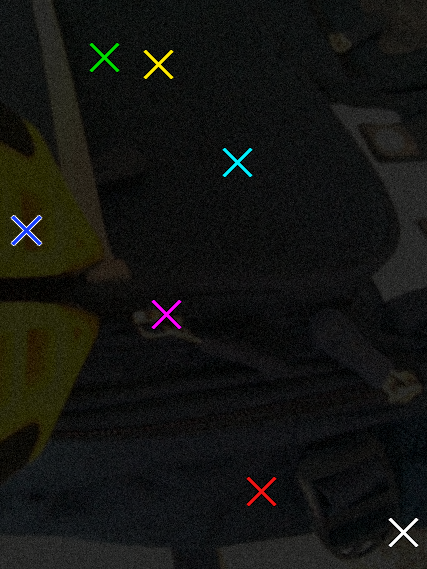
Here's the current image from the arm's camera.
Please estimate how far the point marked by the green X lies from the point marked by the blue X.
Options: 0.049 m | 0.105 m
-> 0.105 m
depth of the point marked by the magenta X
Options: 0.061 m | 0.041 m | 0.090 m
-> 0.090 m
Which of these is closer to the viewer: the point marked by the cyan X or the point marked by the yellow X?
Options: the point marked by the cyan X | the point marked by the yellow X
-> the point marked by the cyan X
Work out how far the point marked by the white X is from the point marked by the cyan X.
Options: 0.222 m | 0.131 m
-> 0.222 m
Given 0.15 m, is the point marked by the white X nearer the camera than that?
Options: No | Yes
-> No
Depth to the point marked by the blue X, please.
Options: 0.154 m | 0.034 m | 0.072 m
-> 0.072 m
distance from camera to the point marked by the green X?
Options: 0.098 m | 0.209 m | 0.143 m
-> 0.143 m
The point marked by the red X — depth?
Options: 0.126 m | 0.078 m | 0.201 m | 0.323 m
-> 0.126 m
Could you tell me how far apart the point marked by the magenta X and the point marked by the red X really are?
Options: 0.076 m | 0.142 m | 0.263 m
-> 0.076 m
